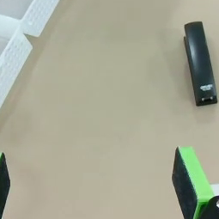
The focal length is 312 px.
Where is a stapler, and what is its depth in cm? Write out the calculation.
Pixel: (199, 63)
Edges: (192, 23), (207, 104)
Size in the image = √((207 − 192)² + (104 − 23)²) = 82 px
Real size ≈ 11.9 cm
Distance = focal length × real size ÷ size in the image = 312 × 11.9 ÷ 82 = 45.3 cm
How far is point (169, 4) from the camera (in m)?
0.53
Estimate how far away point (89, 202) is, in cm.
43.5
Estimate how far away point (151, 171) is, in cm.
42.5
